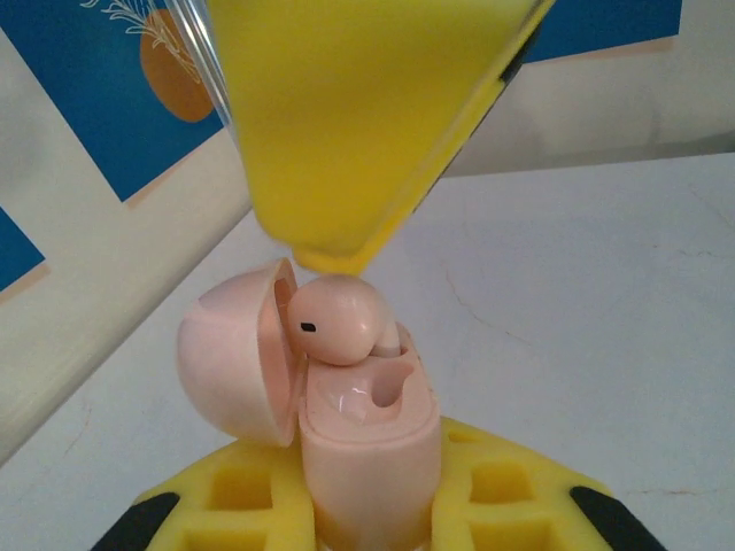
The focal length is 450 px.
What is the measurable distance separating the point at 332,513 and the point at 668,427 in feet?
1.062

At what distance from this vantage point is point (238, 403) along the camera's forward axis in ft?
0.209

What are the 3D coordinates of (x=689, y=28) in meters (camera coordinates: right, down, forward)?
(0.372, -0.284, 0.519)

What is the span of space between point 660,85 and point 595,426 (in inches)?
18.54

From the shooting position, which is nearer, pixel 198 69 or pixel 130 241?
pixel 130 241

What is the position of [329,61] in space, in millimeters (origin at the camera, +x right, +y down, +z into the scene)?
(-4, -21, 46)

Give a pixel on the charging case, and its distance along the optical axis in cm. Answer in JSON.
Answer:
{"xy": [368, 448], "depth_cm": 5.9}

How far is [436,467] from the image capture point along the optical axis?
0.213ft

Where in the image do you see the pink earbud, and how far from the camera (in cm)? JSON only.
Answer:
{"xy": [335, 321], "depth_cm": 6.8}

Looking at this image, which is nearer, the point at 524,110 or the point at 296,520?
the point at 296,520

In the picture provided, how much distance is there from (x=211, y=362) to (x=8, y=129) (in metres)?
0.598

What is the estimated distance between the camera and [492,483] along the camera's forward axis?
72mm

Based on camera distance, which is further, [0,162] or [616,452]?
[0,162]

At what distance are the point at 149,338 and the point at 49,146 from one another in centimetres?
25.7

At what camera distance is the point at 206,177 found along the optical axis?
2.455 feet

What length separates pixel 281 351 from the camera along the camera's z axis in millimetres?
68

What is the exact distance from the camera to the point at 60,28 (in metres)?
0.545

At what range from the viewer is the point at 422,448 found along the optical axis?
2.41 inches

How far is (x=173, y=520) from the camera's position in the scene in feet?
0.197
